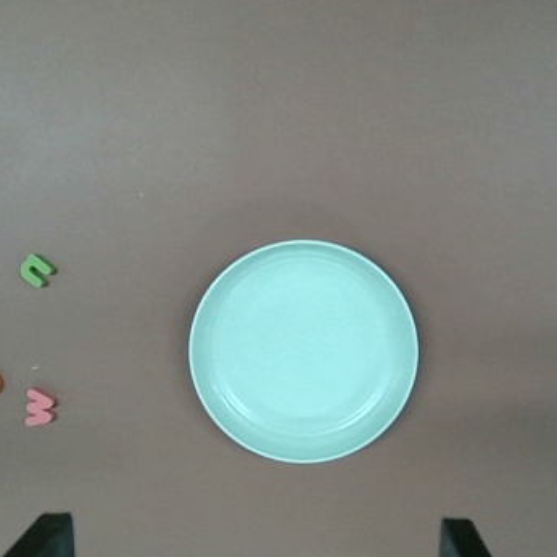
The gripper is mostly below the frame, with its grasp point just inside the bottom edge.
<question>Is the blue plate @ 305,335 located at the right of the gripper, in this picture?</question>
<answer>yes</answer>
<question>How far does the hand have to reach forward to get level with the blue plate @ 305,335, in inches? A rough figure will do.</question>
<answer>about 16 inches</answer>
